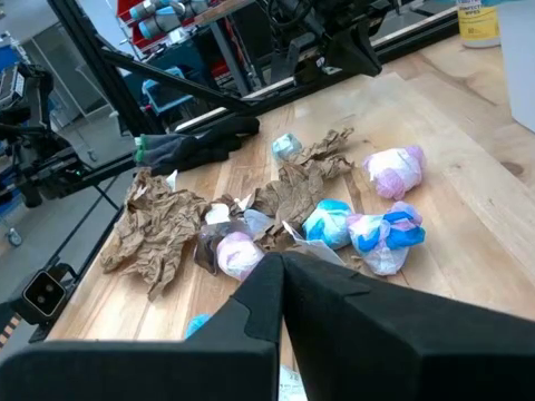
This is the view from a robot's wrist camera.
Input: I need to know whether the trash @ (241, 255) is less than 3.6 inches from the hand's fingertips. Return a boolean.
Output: false
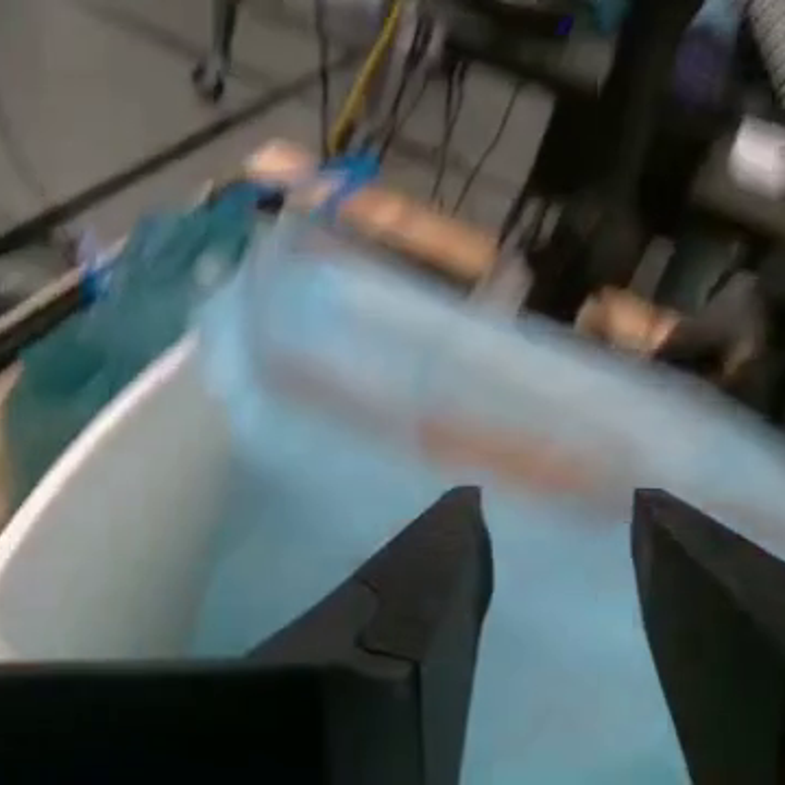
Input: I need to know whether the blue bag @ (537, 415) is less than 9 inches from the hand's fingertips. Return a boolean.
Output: true
